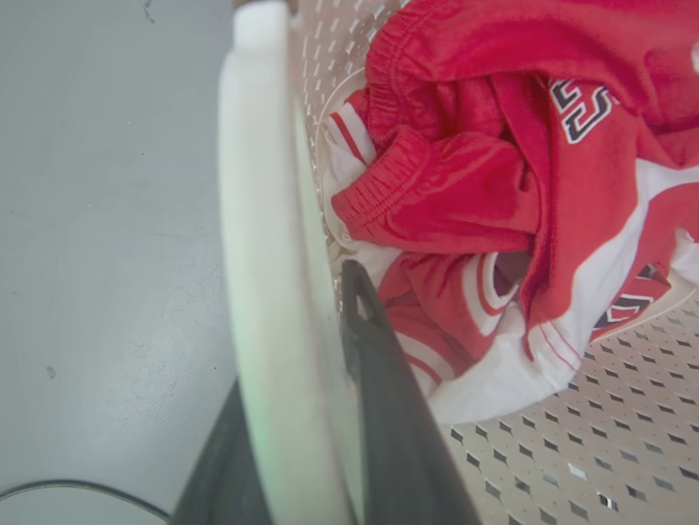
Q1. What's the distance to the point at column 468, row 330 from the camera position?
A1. about 16.3 centimetres

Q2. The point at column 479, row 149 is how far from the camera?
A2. about 14.8 centimetres

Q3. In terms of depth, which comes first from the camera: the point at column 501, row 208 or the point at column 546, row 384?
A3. the point at column 501, row 208

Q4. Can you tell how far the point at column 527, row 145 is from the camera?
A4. about 14.5 centimetres

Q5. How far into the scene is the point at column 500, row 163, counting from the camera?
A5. about 14.8 centimetres

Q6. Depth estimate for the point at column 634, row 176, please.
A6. about 13.9 centimetres

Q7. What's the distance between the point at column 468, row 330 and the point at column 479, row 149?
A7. about 7.5 centimetres

